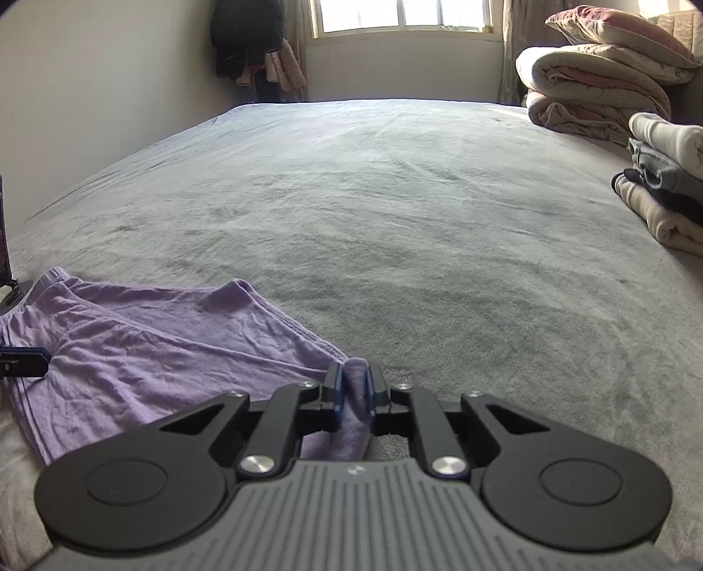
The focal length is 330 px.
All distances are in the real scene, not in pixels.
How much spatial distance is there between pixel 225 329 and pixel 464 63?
256.2 cm

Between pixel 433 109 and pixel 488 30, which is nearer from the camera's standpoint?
pixel 433 109

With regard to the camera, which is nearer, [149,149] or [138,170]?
[138,170]

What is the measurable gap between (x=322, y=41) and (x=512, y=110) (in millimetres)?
1874

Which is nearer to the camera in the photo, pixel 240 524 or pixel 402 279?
pixel 240 524

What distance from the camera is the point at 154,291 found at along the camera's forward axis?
23.7 centimetres

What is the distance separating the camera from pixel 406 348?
187 mm

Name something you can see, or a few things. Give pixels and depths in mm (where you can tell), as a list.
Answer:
- shorts (153,351): 187 mm
- stand (0,234)

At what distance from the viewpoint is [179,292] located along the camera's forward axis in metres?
0.234

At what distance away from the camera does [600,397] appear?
0.451 feet

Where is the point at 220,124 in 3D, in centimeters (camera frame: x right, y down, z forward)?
(-58.1, -73.6, 121.4)

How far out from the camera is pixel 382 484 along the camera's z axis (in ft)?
0.164

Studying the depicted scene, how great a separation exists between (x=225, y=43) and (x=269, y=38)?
0.356 meters

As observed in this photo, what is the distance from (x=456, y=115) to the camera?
86.3cm

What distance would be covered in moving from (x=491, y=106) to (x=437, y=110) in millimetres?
377

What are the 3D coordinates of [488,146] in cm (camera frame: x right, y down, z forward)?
(25.9, -28.0, 54.6)

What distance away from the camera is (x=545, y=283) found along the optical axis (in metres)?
0.219

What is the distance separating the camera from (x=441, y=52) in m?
1.888
